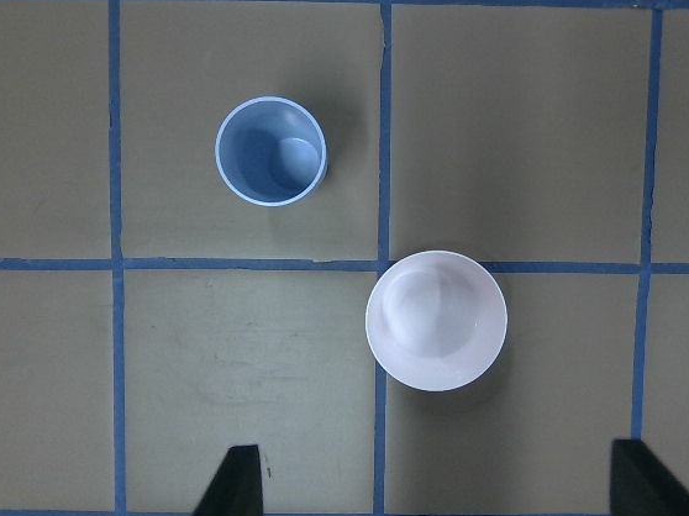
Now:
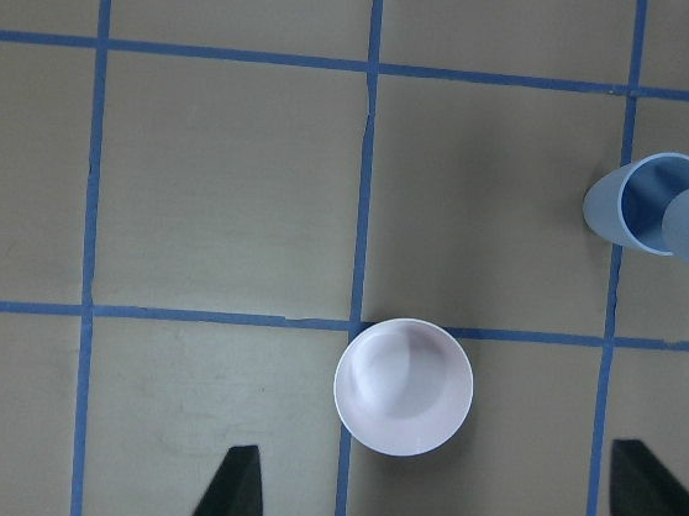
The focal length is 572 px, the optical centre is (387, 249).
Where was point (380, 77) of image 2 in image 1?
[394, 7]
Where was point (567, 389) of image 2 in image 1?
[604, 319]
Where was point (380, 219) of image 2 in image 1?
[403, 154]
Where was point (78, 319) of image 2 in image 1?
[109, 273]
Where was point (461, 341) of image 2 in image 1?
[492, 273]
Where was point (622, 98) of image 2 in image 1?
[648, 11]
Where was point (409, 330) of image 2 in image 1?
[438, 266]
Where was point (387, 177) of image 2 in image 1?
[407, 111]
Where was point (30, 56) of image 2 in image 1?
[44, 13]
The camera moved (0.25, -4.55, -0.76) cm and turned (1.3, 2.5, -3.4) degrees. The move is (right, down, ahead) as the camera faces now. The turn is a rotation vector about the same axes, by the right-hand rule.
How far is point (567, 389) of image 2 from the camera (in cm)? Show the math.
Match in image 1: (604, 319)
Lens distortion: small
Without the rotation = (604, 319) rotated by (-1.3, -2.5, 3.4) degrees = (572, 343)
Shift in y = 343 − 389 = -46 px
Pixels from centre = 343 − 249 = 94 px
Depth = (focal length × move down − pixels from centre × move ahead) / shift = (572 × (-4.55) − 94 × (-0.76)) / (-46) = (-2602.6 − (-71.44)) / (-46) = -2531.16 / (-46) = 55.0 cm
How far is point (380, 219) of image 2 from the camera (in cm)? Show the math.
Match in image 1: (403, 154)
Lens distortion: small
Without the rotation = (403, 154) rotated by (-1.3, -2.5, 3.4) degrees = (383, 168)
Shift in y = 168 − 219 = -51 px
Pixels from centre = 168 − 249 = -81 px
Depth = (focal length × move down − pixels from centre × move ahead) / shift = (572 × (-4.55) − (-81) × (-0.76)) / (-51) = (-2602.6 − 61.56) / (-51) = -2664.16 / (-51) = 52.2 cm
